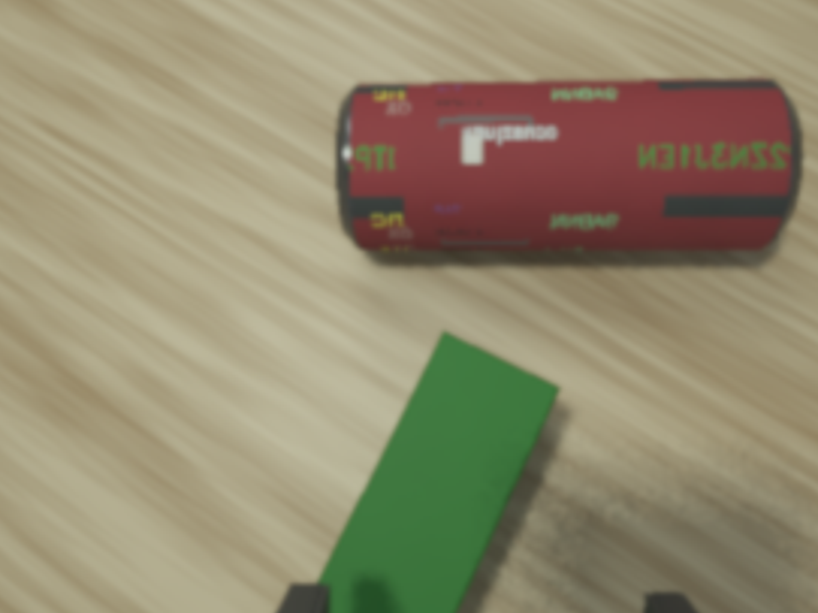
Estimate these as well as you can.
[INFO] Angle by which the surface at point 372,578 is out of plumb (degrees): 90
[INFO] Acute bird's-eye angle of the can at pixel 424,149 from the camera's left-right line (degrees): 1
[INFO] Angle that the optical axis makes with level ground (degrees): 78
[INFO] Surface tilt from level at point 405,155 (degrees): 14
